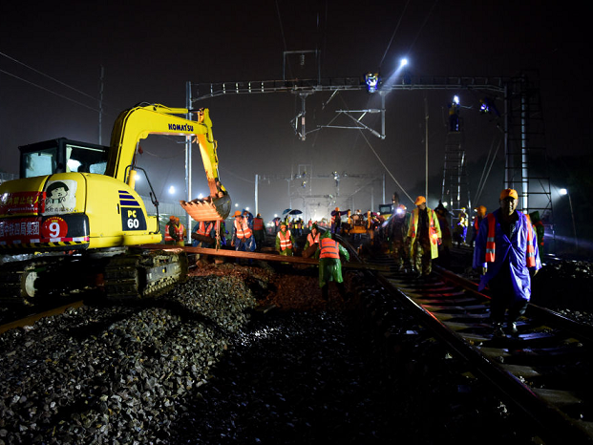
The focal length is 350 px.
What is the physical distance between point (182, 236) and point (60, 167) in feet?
37.5

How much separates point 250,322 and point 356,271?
4.82m

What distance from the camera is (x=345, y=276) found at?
11.0 meters

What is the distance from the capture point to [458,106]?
58.8 feet

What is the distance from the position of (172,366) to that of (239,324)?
2338 mm

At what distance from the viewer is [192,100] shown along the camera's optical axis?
1880 centimetres

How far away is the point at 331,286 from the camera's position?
9.89 metres

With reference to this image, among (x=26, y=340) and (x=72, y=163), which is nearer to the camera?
(x=26, y=340)

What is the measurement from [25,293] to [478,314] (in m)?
8.01

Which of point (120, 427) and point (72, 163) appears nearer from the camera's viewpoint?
point (120, 427)

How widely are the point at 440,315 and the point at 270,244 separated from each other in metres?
18.2

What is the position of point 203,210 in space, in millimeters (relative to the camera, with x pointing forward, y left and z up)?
(9420, 2556, 326)

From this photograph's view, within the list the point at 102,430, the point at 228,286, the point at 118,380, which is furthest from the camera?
the point at 228,286

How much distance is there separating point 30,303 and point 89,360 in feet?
10.8

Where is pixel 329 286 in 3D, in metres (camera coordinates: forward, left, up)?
(9.88, -0.94, -1.83)

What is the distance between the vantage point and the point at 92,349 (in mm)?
4223

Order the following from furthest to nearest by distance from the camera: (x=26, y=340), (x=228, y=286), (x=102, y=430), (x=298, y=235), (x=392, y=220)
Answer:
(x=298, y=235), (x=392, y=220), (x=228, y=286), (x=26, y=340), (x=102, y=430)

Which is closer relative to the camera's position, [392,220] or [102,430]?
[102,430]

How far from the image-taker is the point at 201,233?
13.4 m

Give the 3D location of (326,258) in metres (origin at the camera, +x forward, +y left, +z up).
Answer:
(7.93, -0.66, -0.82)

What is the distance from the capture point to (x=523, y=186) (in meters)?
18.1

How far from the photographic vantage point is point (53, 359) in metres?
3.93

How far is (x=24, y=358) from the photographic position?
4005 millimetres
